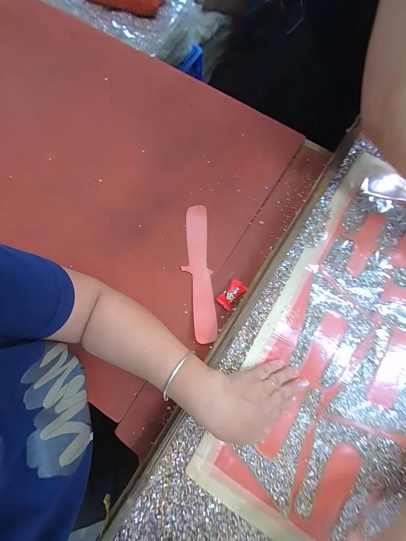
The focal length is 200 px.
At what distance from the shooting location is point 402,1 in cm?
20.8

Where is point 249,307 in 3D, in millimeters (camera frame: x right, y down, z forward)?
(66, 52, 294)

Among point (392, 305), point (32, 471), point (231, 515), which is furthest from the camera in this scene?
point (392, 305)

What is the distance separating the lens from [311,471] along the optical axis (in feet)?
0.901

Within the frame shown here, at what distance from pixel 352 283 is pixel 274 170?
9.33 inches

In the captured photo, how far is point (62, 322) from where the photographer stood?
0.224 meters

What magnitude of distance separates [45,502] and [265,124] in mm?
575

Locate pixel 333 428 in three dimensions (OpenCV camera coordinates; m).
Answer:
(0.182, 0.221, 0.286)

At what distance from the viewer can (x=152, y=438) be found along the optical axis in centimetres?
29.3

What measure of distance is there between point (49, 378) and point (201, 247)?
0.268 meters

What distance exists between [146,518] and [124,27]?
117.6 cm

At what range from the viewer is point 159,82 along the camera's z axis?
15.12 inches

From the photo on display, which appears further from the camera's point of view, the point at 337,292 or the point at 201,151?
the point at 201,151

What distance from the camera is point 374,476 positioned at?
0.274 m

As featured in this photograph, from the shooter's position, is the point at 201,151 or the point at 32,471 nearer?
the point at 32,471

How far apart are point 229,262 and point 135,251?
0.165m

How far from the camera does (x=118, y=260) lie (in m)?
0.360

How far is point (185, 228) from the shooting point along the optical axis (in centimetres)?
36.1

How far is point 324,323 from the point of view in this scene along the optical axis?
1.051 feet

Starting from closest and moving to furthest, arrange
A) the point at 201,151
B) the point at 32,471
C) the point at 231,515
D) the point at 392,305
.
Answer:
the point at 32,471
the point at 231,515
the point at 392,305
the point at 201,151

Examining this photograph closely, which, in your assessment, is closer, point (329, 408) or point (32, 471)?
point (32, 471)

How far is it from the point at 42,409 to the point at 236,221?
366mm

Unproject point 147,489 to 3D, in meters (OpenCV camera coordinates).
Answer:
(-0.075, 0.293, 0.268)
